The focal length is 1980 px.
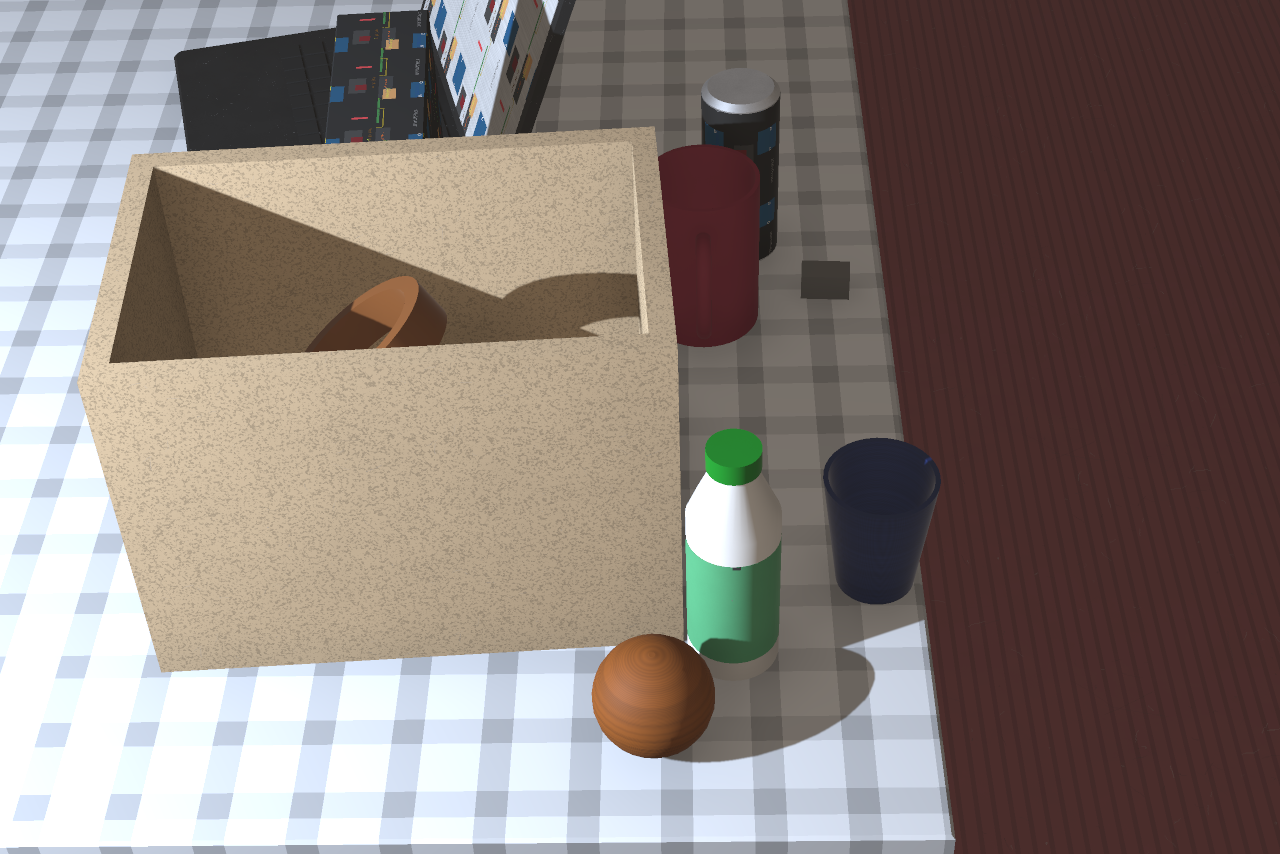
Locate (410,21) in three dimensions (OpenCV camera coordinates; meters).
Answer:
(-0.147, -0.260, 1.271)

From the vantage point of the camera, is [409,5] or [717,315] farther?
[409,5]

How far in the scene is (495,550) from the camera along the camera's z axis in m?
1.082

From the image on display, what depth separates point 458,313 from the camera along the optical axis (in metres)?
1.207

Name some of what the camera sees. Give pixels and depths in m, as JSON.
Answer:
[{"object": "mug", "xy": [711, 242], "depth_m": 1.276}, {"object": "ball", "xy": [653, 696], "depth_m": 1.035}]

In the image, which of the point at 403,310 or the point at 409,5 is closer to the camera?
the point at 403,310

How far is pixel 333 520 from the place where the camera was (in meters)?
1.060

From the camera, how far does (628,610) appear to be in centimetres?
112.0

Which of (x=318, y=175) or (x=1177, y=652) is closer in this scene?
(x=318, y=175)

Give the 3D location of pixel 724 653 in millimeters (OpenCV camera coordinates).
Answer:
(47, 126, 1103)

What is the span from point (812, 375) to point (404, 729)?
38.1cm

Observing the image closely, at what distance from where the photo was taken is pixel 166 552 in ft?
3.509

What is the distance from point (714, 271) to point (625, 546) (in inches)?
10.70

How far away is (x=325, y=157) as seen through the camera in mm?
1126

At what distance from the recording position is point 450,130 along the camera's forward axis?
1.515m

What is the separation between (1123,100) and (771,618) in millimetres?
1739

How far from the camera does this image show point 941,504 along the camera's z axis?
209.1 centimetres

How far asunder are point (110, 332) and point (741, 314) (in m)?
0.462
